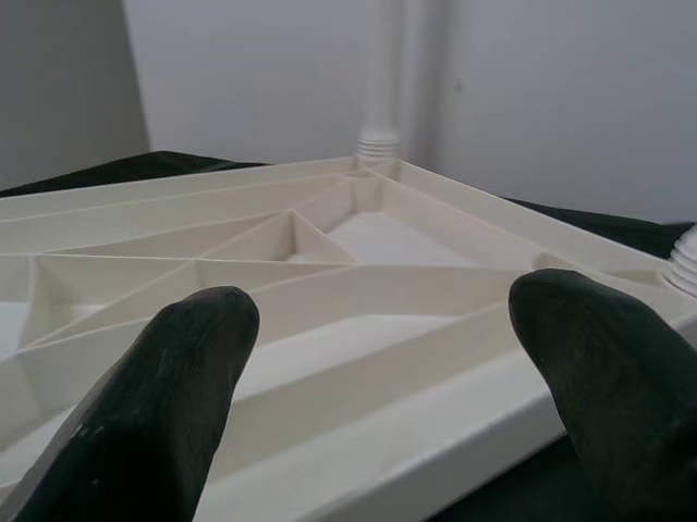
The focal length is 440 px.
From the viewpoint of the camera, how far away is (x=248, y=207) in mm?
350

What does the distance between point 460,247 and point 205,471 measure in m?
0.257

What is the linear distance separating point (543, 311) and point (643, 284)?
187 mm

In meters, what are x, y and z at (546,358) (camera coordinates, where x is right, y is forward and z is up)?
(0.039, 0.088, -0.021)

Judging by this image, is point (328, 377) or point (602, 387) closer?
point (602, 387)

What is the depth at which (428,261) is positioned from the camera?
0.293 metres

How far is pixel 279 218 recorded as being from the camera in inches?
12.20

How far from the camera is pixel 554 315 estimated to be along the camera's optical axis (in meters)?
0.082

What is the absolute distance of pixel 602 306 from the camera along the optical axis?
0.073 meters

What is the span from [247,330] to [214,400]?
0.023 m

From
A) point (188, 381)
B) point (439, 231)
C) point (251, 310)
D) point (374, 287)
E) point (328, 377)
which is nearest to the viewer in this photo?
point (188, 381)

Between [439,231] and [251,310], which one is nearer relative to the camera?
[251,310]

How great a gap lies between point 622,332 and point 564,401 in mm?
23

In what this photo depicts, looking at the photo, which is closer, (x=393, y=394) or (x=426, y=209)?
(x=393, y=394)

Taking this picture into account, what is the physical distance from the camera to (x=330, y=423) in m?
0.160

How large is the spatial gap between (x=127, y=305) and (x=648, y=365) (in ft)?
0.668

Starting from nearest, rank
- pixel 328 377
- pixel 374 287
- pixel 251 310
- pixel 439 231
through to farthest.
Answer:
pixel 251 310, pixel 328 377, pixel 374 287, pixel 439 231

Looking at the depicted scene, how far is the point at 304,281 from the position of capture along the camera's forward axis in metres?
0.219

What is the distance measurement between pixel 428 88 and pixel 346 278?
0.323 meters

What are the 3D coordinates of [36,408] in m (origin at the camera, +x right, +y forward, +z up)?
(-0.120, 0.169, -0.059)

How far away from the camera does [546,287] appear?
88 mm

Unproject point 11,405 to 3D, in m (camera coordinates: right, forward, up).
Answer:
(-0.127, 0.165, -0.057)

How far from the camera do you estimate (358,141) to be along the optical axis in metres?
0.500
